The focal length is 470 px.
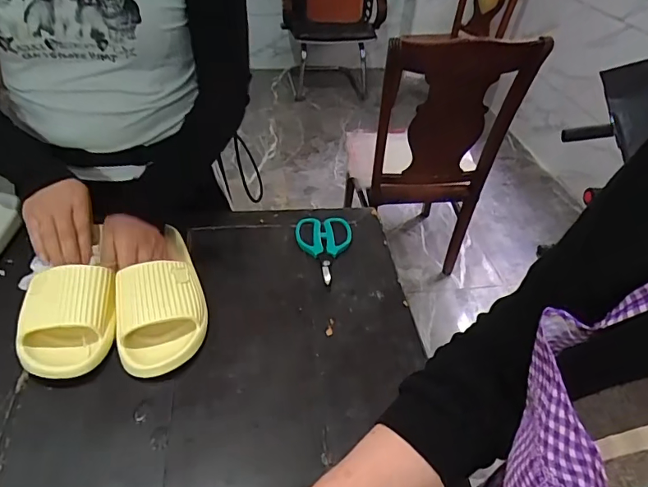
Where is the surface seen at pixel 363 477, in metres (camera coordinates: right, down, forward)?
(0.027, 0.161, 0.326)

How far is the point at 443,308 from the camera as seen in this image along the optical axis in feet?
6.19

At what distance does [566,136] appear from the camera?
1.55 m

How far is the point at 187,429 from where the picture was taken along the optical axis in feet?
1.56

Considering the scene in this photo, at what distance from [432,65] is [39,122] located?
3.009ft

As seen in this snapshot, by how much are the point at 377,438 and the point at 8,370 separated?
411mm

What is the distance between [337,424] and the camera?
19.18 inches

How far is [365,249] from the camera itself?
70.8 centimetres

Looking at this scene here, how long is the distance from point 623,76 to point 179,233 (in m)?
1.50

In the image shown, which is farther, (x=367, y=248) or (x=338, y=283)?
(x=367, y=248)

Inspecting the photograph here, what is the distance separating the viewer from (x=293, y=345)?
1.843 ft

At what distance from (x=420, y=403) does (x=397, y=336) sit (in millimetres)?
217

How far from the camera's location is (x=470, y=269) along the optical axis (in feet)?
6.74

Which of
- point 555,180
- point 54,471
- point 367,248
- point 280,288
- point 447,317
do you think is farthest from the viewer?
point 555,180

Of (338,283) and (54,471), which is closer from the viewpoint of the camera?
(54,471)

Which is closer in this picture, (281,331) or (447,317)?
(281,331)

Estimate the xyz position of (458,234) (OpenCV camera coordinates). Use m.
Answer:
(0.532, -0.034, 1.867)

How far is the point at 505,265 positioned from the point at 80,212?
1.90 meters

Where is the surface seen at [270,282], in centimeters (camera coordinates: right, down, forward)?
(-7.1, 5.2, 63.5)

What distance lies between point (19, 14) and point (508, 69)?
4.071 feet

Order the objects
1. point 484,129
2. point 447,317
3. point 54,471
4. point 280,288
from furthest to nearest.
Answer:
point 447,317 → point 484,129 → point 280,288 → point 54,471

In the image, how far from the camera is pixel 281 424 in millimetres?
487

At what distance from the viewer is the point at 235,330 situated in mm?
567
